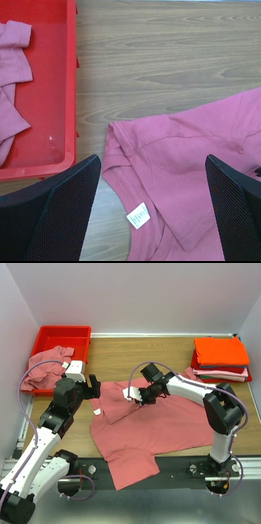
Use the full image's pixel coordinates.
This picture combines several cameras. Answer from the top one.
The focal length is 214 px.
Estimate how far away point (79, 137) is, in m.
0.368
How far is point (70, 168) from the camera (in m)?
0.117
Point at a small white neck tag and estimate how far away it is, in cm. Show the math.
Location: (139, 216)
Opposite edges: (131, 223), (147, 209)
Size in pixels = sqrt((147 - 131)**2 + (223 - 209)**2) = 21 px
Real size ~ 3.1 cm
Depth = focal length * real size / size in pixels = 214 * 3.1 / 21 = 31.6 cm
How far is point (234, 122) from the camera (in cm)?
42.1
